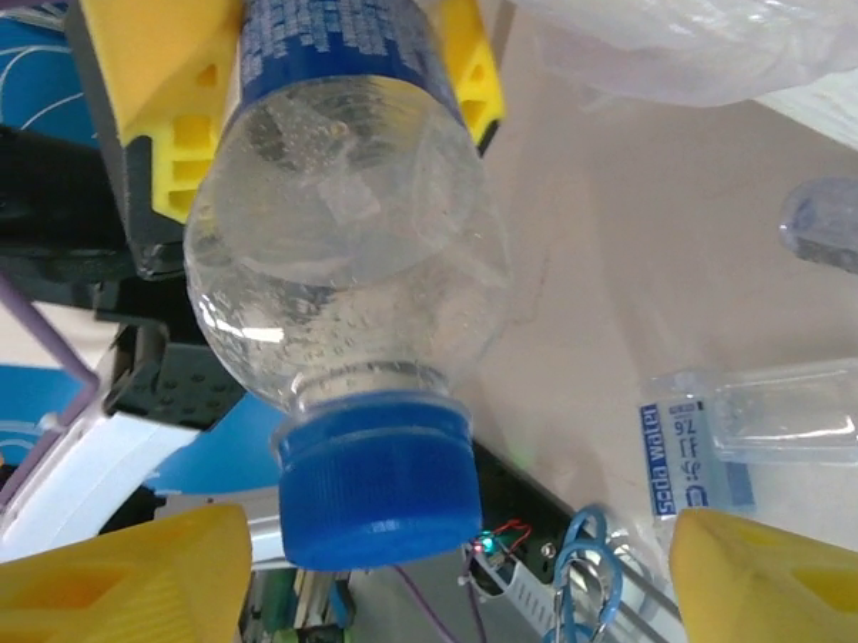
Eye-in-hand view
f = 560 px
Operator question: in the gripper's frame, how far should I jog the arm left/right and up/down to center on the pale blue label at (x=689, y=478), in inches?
right 5.9 inches; down 7.0 inches
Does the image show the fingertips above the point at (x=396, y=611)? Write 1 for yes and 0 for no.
1
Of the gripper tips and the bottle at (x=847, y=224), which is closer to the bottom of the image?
the gripper tips
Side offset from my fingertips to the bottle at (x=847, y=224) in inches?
right 8.7 inches
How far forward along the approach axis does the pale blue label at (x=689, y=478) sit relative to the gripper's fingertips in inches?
about 8.5 inches
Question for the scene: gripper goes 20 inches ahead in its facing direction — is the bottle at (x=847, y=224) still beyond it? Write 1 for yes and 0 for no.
0
